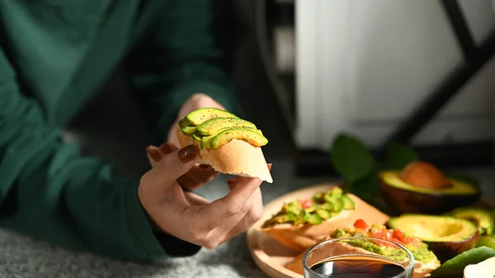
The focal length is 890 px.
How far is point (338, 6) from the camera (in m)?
0.909
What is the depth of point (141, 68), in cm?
105.7
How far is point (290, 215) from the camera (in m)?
0.749
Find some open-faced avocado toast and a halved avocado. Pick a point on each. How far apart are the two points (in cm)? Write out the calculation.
Open-faced avocado toast: pixel (318, 218), depth ≈ 74.4 cm
Halved avocado: pixel (426, 195), depth ≈ 79.4 cm
Difference across the image ≈ 10.1 cm
Depth difference = 79.4 − 74.4 = 5.0 cm
Distance = √(difference across the image² + depth difference²) = √(10.1² + 5.0²) = 11.3 cm
